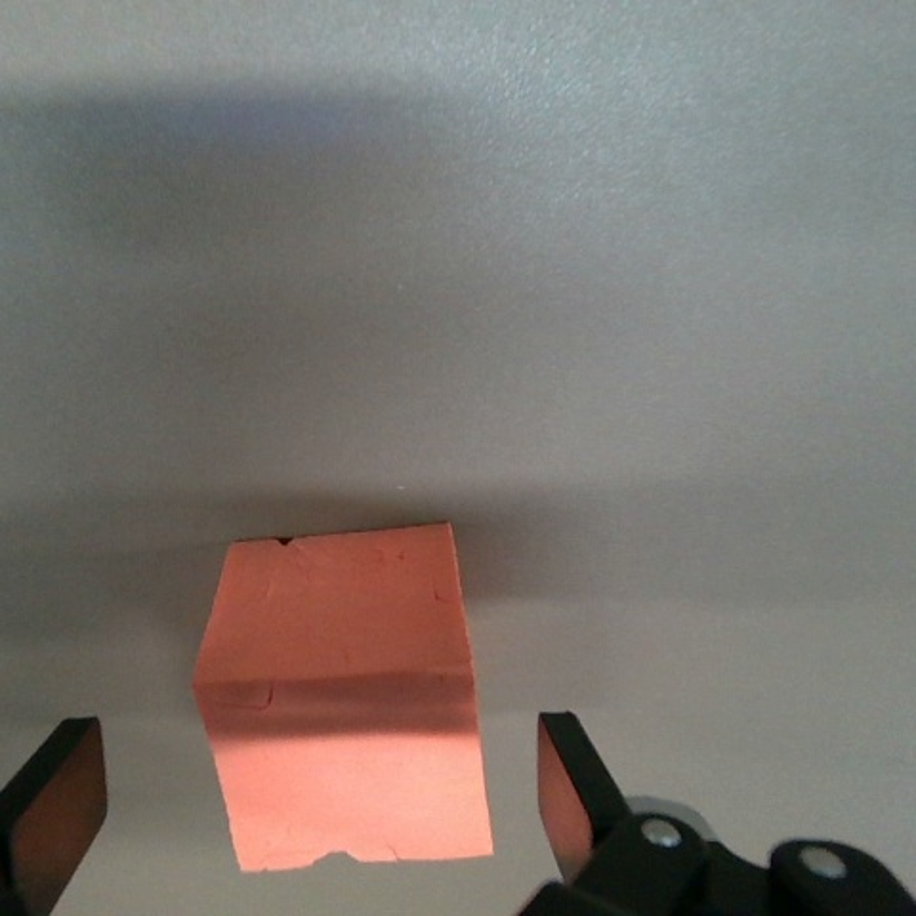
If I wanted my jaws lined up with the block @ x=346, y=747, how far would I slide sideways? Roughly is fine.
=> 5 mm to the right
